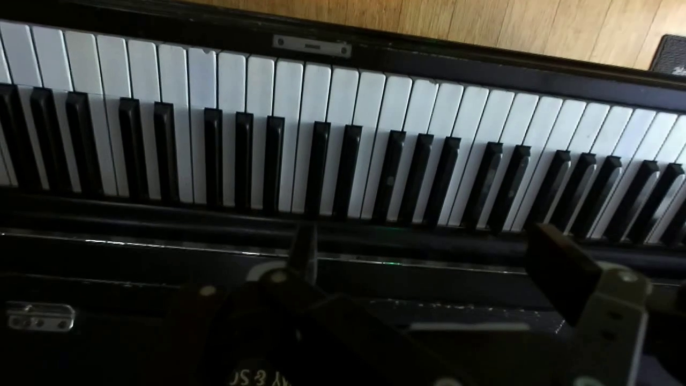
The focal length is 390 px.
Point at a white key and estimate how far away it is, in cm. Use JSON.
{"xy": [318, 73], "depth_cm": 33.3}
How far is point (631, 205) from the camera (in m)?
0.410
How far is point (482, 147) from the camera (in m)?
0.374
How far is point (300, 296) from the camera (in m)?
0.106
